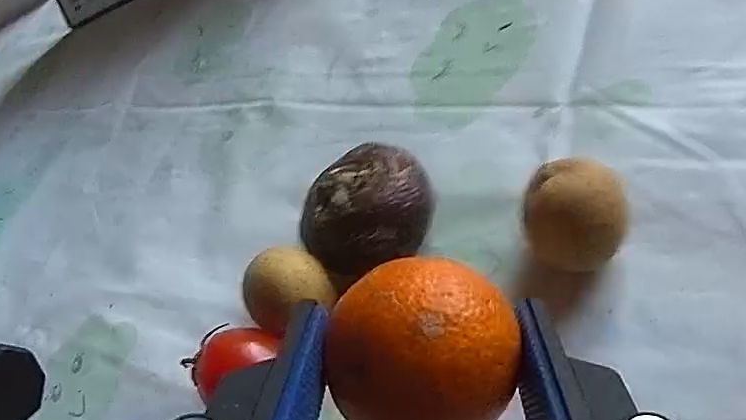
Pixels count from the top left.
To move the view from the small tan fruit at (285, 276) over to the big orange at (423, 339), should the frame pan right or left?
right

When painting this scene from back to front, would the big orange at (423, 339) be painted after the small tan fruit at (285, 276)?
yes

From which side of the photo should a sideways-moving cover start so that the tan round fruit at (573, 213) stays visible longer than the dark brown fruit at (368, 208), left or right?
left

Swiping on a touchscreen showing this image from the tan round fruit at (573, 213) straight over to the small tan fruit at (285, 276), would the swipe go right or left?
left

